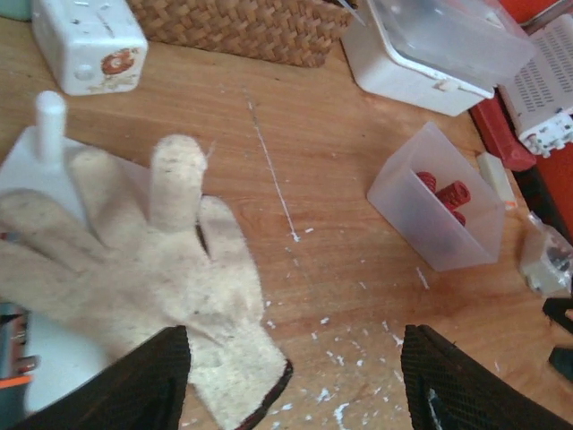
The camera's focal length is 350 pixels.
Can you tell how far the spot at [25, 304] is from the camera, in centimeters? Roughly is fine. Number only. 17
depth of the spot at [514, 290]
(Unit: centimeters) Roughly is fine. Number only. 50
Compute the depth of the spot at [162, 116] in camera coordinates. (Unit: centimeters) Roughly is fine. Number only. 30
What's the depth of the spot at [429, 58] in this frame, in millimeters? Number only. 448
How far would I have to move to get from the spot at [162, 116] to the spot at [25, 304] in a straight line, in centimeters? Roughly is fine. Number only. 19
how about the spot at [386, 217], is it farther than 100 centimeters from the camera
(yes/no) No
